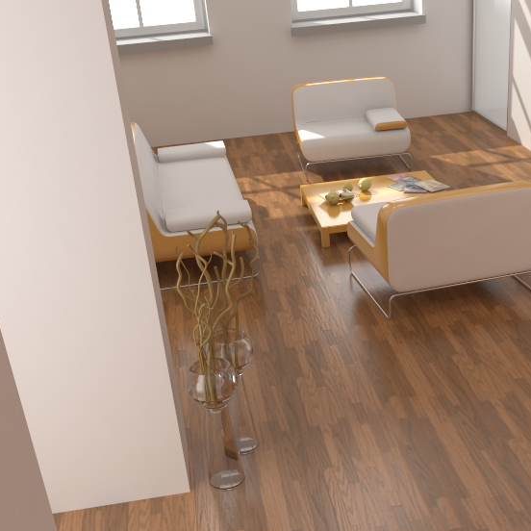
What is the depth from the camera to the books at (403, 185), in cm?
641.0
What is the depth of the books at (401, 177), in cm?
655.9
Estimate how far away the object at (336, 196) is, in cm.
617.8
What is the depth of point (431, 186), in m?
6.321
